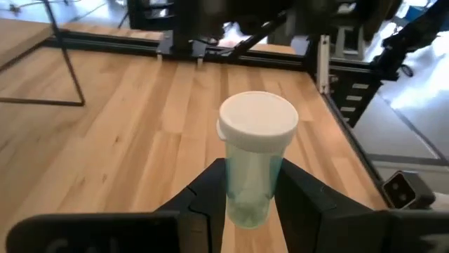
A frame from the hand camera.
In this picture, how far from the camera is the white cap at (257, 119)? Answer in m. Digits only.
0.071

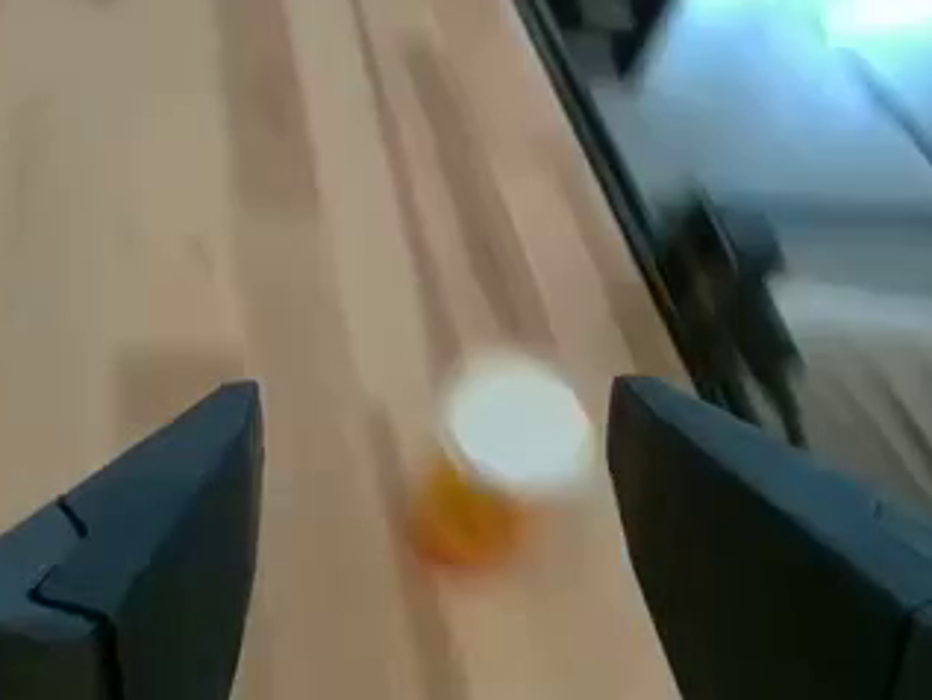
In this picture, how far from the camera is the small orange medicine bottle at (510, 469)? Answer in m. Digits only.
0.268

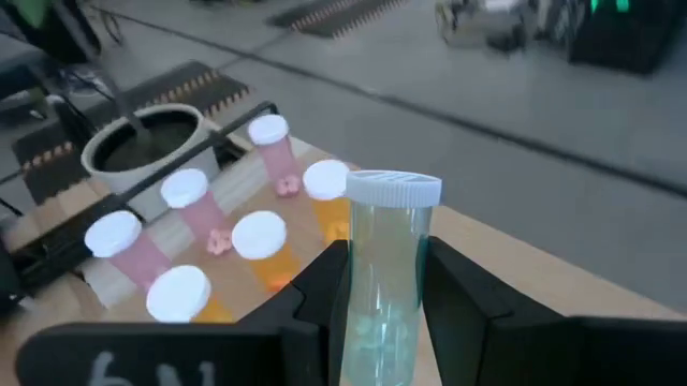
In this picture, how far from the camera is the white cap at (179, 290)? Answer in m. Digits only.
0.155

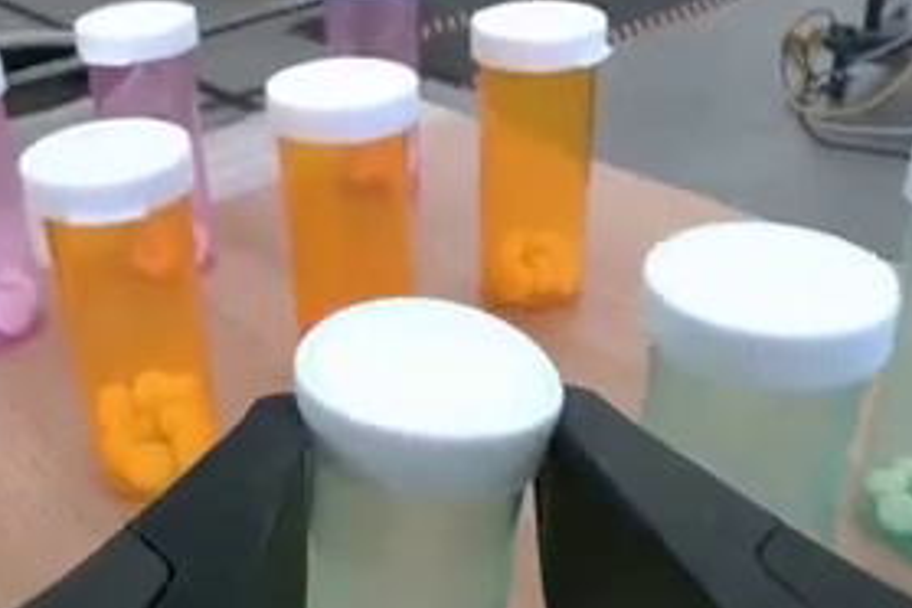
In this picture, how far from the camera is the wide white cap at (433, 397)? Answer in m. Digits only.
0.097

